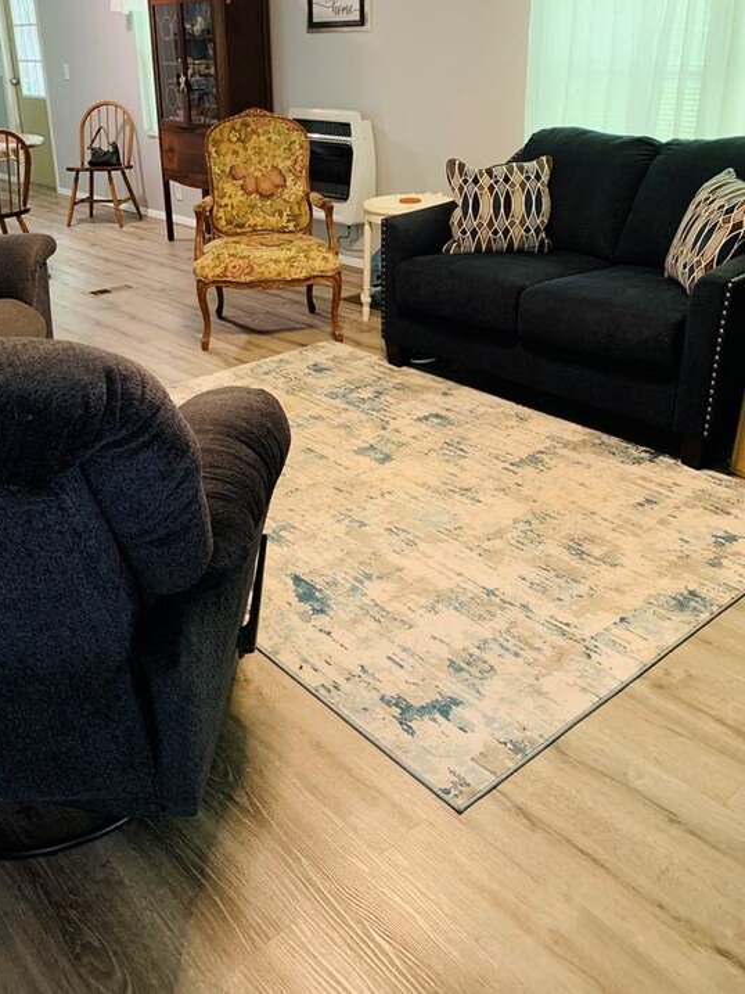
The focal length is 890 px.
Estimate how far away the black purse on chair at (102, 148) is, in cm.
671.5
